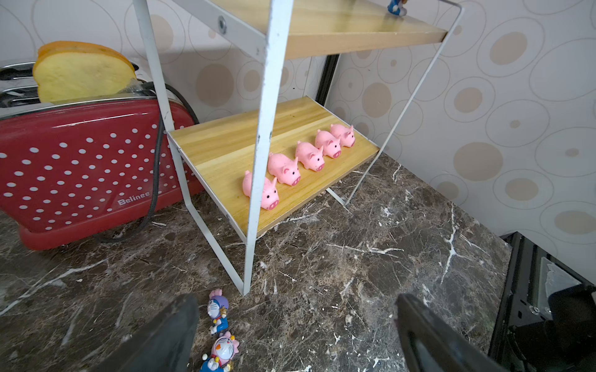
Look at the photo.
Input: Pushing the blue figurine located at [400, 12] rightward: does that bring it nearer the image centre?
Output: no
Input: Between the claim that the blue figurine located at [400, 12] is further left than the pink pig located at [282, 167] and the claim that the pink pig located at [282, 167] is further left than the blue figurine located at [400, 12], which is correct, the first claim or the second claim?
Output: the second claim
